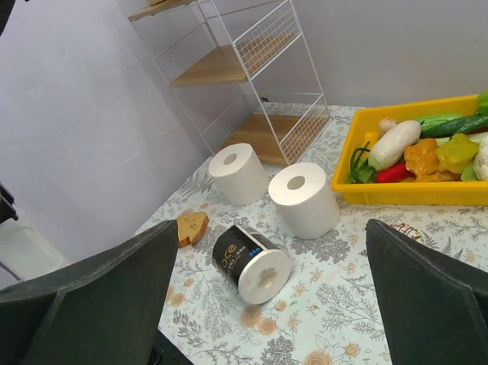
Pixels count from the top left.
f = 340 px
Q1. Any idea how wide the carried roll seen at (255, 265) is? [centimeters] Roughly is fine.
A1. Somewhere near 9 centimetres.

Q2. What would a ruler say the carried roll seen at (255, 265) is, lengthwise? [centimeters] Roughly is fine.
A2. My estimate is 14 centimetres.

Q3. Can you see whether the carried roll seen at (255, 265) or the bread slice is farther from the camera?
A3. The bread slice.

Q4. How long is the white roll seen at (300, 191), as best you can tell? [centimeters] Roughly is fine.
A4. around 14 centimetres

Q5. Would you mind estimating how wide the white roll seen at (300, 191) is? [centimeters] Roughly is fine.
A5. That'd be about 10 centimetres.

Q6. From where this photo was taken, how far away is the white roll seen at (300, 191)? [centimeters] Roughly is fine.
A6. Somewhere near 59 centimetres.

